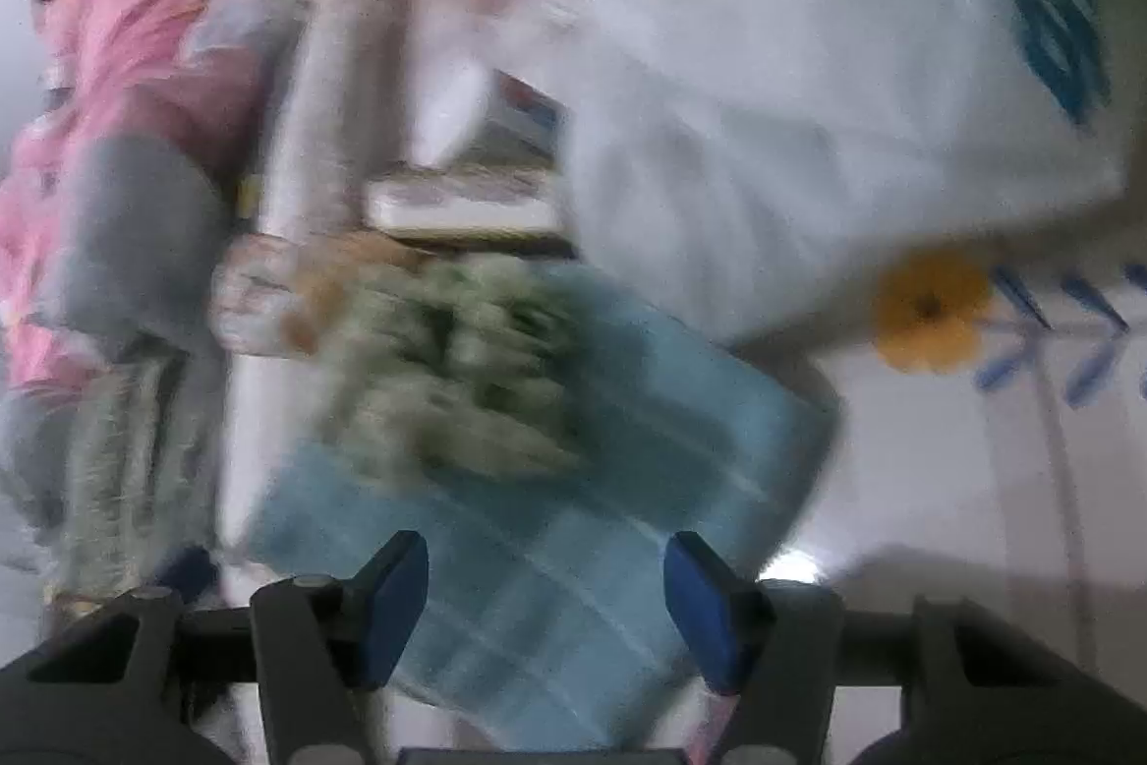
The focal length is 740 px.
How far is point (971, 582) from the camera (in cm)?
15.0
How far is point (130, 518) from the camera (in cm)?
60.3
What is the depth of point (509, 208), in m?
0.23
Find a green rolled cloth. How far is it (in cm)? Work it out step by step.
Position in the image: (453, 379)
Edge pixels: (322, 382), (574, 359)
Size in the image = √((574 − 322)² + (382 − 359)²) = 253 px
Physical size ≈ 6.9 cm
Depth = focal length × physical size ÷ size in the image = 740 × 6.9 ÷ 253 = 20.2 cm
